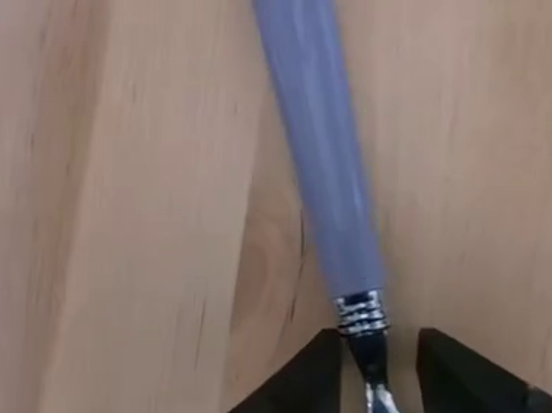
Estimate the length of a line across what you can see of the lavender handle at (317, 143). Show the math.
Actual span ~ 1.3 cm
Opposite edges: (292, 150), (356, 135)
Apparent span = sqrt((356 - 292)**2 + (150 - 135)**2) = 66 px
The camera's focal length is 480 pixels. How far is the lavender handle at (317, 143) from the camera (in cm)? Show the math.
Distance = focal length * actual span / apparent span = 480 * 1.3 / 66 = 9.5 cm
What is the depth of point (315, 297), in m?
0.099
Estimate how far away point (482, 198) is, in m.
0.100
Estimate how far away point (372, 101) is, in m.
0.096
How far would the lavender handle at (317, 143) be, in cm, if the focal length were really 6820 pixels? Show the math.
Distance = focal length * actual span / apparent span = 6820 * 1.3 / 66 = 134.3 cm
